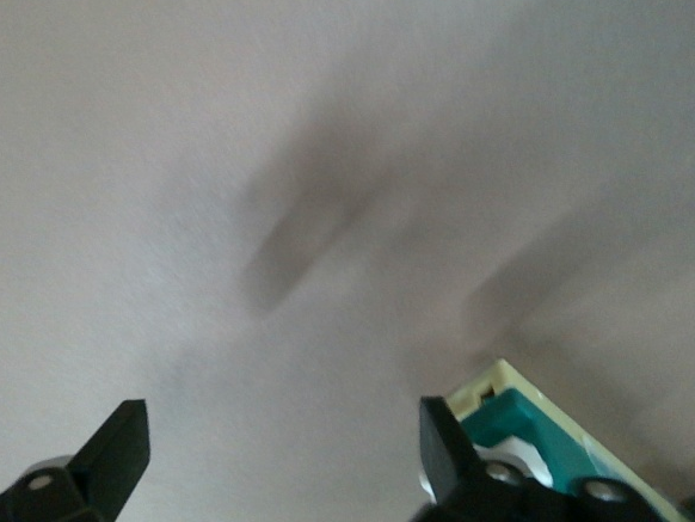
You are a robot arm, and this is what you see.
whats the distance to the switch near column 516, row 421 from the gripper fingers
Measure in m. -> 0.081m in a straight line.
